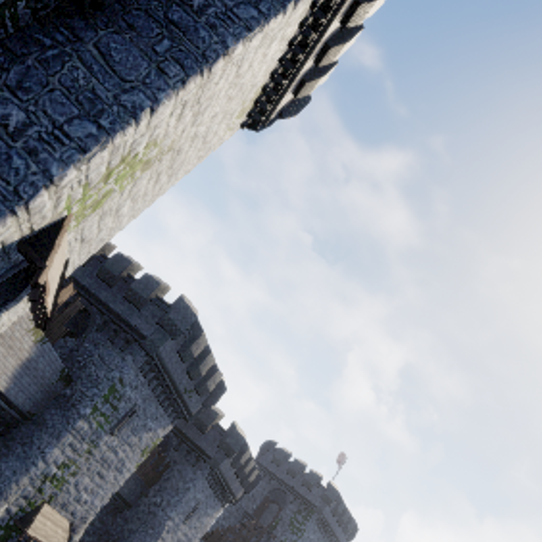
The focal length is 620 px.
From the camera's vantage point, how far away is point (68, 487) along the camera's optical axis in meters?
38.0

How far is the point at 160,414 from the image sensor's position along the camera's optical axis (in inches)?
1656

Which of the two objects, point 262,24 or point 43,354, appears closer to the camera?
point 262,24

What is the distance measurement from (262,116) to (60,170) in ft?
41.0

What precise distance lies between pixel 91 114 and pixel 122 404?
27.4 meters

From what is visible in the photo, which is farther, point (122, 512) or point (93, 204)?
point (122, 512)

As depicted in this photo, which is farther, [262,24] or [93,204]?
[93,204]

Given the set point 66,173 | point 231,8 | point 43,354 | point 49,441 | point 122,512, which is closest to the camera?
point 66,173

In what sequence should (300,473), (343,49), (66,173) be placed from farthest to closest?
(300,473), (343,49), (66,173)

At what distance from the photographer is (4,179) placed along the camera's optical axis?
39.3 ft

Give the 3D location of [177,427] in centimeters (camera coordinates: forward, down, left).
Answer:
(5475, 1178, 715)

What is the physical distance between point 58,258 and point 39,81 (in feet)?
16.8

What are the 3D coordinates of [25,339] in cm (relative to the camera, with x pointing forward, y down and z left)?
(2803, 240, 1001)

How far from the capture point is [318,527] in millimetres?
77742

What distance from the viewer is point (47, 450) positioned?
114 feet

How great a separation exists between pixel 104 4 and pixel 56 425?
26379 millimetres

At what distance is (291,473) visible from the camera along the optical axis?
262 feet

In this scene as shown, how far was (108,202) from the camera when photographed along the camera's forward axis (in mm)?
17145

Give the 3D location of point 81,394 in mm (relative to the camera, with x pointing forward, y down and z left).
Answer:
(35720, 5919, 9691)

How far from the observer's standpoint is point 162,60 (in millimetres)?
13350

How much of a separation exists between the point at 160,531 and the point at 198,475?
4347 mm

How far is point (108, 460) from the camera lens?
131 ft

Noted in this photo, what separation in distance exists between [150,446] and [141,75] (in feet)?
111
